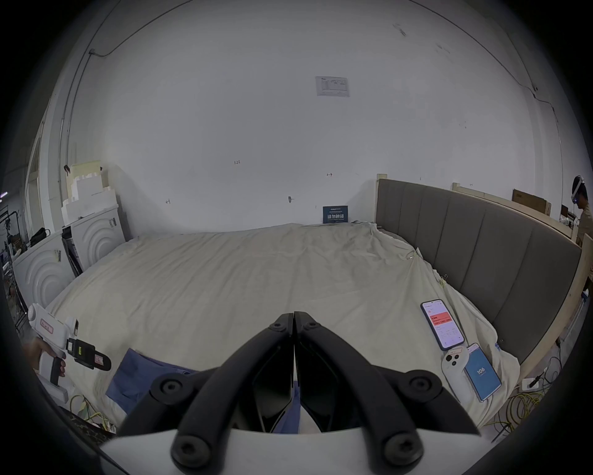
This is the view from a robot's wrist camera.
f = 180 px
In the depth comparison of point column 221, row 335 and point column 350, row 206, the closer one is point column 221, row 335.
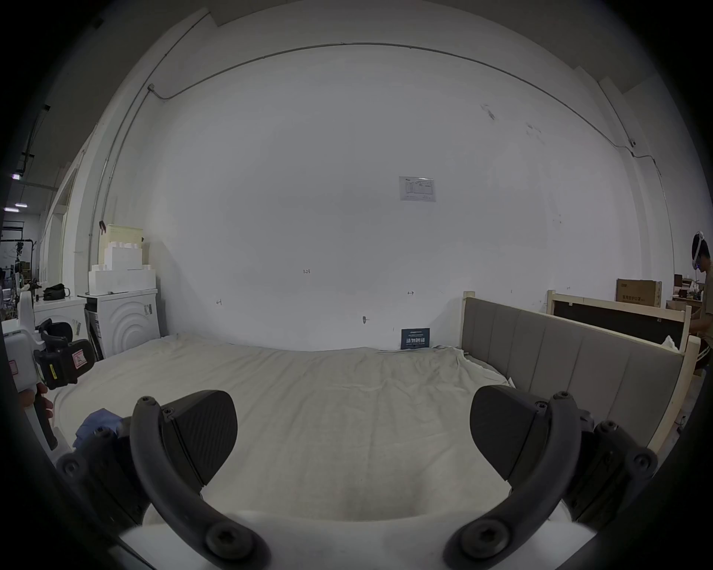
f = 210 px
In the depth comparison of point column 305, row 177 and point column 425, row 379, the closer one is point column 425, row 379.
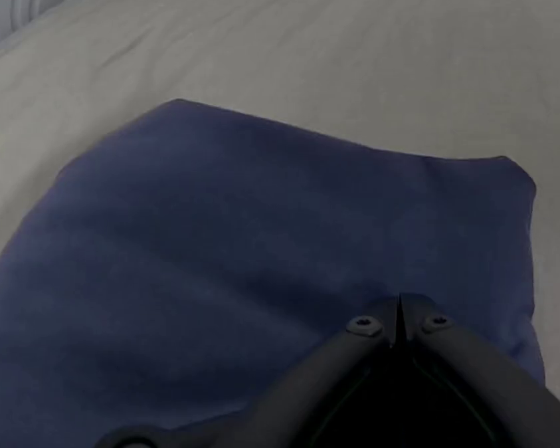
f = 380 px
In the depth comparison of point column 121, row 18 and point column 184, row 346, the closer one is point column 184, row 346.
